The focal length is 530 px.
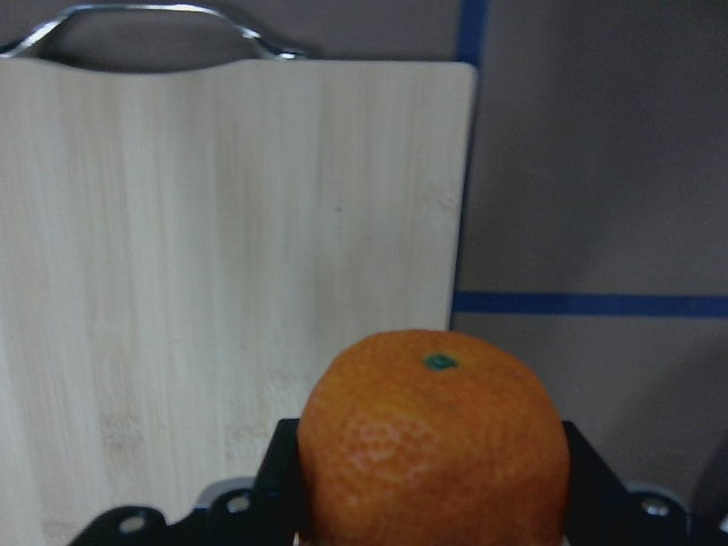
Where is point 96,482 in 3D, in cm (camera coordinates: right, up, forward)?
(-12.7, -9.7, 24.6)

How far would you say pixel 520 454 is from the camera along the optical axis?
12.1 centimetres

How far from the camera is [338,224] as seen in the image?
202 mm

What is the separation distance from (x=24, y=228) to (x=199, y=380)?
3.65 inches

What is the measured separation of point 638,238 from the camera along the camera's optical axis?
0.205m

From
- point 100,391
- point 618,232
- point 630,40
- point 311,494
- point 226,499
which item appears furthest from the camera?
point 100,391

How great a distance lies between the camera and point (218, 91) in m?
0.191

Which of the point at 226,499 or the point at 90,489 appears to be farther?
the point at 90,489

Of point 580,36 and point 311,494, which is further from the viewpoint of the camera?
point 580,36

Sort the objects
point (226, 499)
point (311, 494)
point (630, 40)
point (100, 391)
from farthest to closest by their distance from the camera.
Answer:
point (100, 391) → point (630, 40) → point (311, 494) → point (226, 499)

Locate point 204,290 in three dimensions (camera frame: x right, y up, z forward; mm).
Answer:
(-66, -6, 213)

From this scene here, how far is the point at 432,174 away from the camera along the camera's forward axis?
19.4 centimetres

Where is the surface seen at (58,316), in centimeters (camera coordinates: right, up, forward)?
(-12.9, -1.7, 22.1)

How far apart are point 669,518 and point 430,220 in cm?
12.3

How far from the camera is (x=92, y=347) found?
0.737 feet

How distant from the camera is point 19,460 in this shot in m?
0.246

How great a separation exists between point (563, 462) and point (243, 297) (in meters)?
0.134

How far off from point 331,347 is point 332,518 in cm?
9.9

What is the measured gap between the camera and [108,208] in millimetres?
206

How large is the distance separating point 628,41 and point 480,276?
0.322 ft

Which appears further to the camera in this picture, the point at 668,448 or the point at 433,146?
the point at 668,448

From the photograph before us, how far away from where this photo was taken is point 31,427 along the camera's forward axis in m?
0.239

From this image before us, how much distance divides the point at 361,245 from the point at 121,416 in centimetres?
13.4
